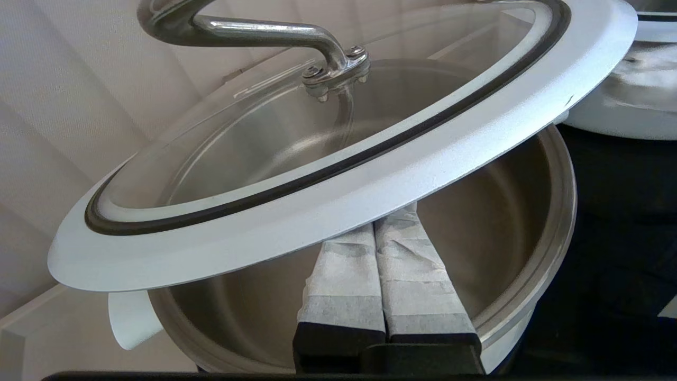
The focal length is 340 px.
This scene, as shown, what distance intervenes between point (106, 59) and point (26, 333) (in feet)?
1.056

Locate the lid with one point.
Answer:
(327,196)

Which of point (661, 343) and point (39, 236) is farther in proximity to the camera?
point (39, 236)

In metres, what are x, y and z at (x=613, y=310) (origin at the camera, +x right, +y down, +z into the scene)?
(0.215, 0.090, 0.266)

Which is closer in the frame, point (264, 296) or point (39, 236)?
point (264, 296)

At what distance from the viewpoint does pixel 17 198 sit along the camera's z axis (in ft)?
1.179

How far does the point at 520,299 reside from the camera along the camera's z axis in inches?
6.67

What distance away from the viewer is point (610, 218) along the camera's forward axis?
1.039ft

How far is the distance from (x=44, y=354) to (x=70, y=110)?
0.259 metres

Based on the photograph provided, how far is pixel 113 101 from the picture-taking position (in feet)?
1.207

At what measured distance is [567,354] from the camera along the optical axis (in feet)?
0.831

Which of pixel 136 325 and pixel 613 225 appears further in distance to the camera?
pixel 613 225

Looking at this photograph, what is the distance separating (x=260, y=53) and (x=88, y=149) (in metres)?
0.225

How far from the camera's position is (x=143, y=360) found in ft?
1.067

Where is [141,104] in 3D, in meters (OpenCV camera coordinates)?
(-0.222, -0.102, 0.383)

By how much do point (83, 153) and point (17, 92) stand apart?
7.6 cm

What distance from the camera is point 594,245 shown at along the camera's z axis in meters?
0.303

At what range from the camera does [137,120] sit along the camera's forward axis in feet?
1.272
